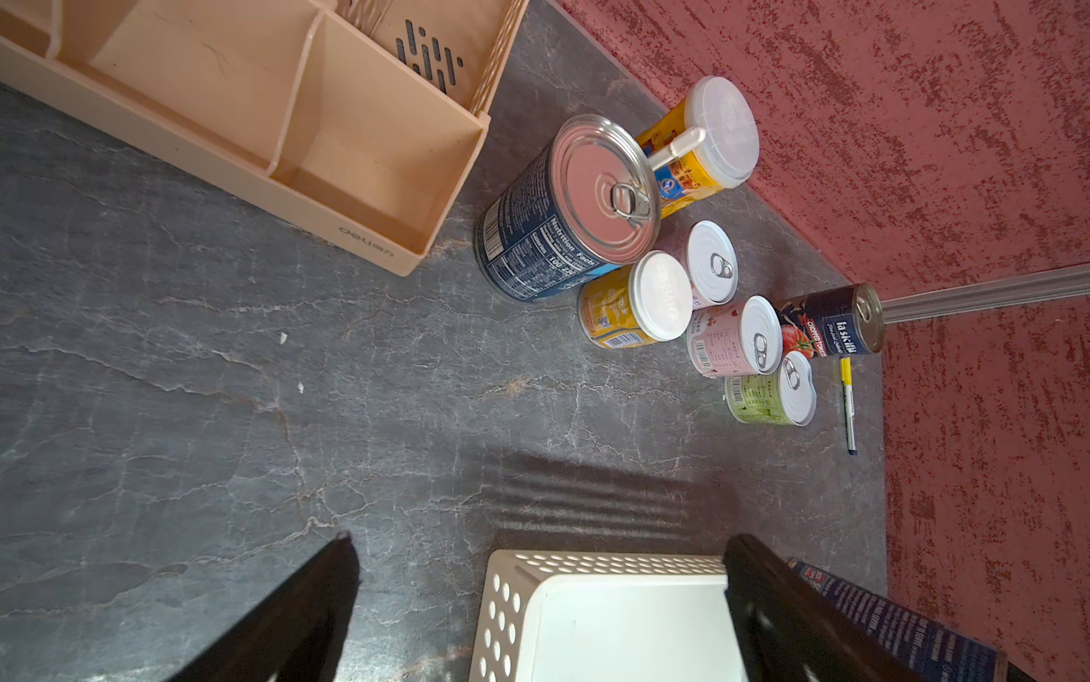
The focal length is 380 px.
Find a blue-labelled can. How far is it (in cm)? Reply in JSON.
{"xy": [573, 221], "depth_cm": 21.1}
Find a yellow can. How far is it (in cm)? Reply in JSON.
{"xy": [637, 302], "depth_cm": 28.5}
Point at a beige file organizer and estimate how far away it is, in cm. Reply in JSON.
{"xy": [255, 91], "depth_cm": 20.4}
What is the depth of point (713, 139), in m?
0.233
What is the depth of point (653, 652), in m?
0.339
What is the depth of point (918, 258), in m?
0.632
